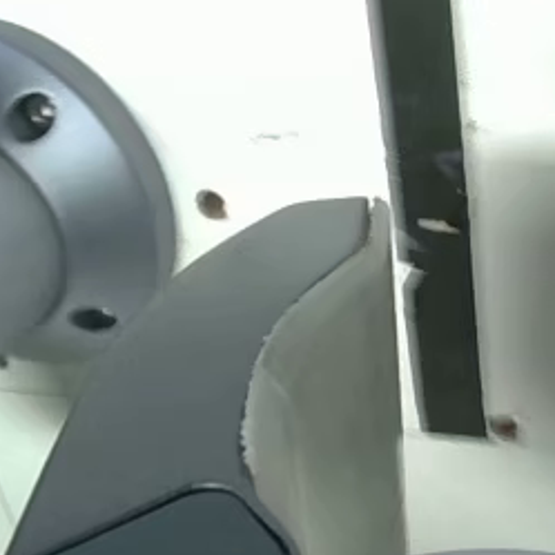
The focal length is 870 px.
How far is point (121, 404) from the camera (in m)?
0.083
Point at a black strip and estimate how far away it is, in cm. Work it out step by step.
Pixel: (417, 159)
Edge pixels: (387, 162), (462, 156)
Span in pixels = sqrt((462 - 387)**2 + (162 - 156)**2) = 75 px
Real span ~ 1.9 cm
Distance = focal length * real span / span in pixels = 870 * 1.9 / 75 = 22.0 cm
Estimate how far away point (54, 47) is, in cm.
22.8
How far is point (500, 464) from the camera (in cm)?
25.8
